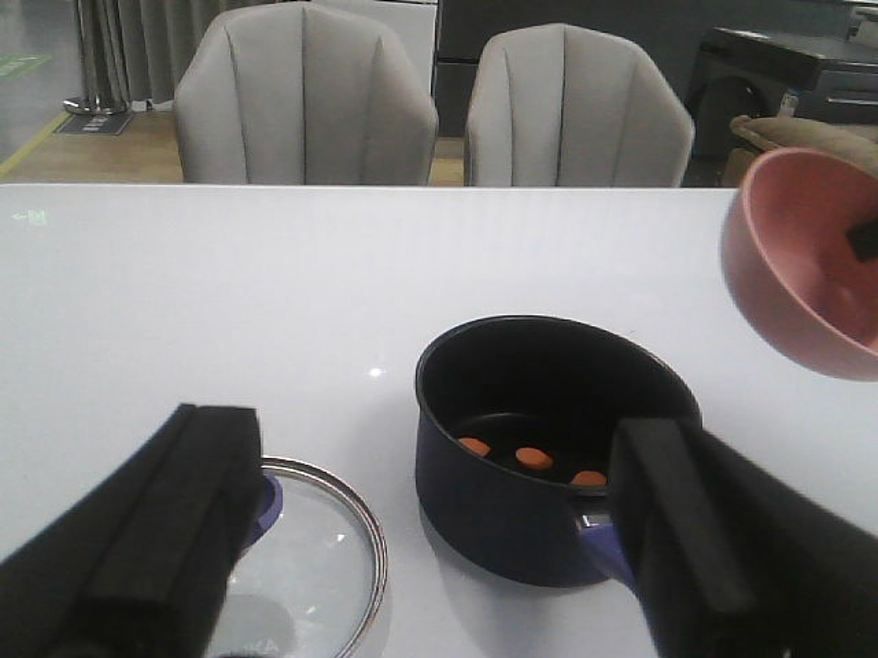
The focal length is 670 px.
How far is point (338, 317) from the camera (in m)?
0.617
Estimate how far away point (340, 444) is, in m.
0.470
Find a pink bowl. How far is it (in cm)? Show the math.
Position in the image: (810, 266)
Endpoints: (799, 148), (799, 362)
Span in pixels = 362 - 148 = 214 px
True span ≈ 11.6 cm
Depth = focal length × true span / span in pixels = 670 × 11.6 / 214 = 36.3 cm
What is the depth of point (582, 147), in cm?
138.9
